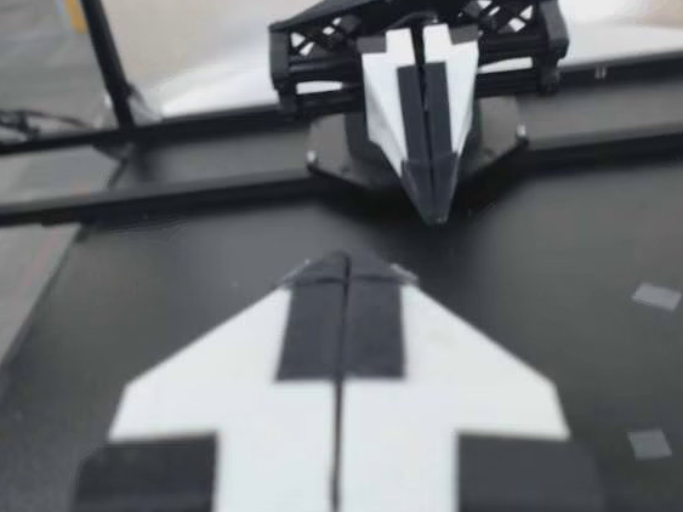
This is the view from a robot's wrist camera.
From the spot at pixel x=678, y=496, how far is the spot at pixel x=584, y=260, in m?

Approx. 0.220m

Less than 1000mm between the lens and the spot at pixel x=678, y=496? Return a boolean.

True

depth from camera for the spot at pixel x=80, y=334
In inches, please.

Approx. 23.3in

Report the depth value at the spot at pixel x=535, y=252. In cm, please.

Approx. 59.5cm

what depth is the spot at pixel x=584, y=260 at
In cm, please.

Approx. 57.7cm

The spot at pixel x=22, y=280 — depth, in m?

Approx. 0.782m

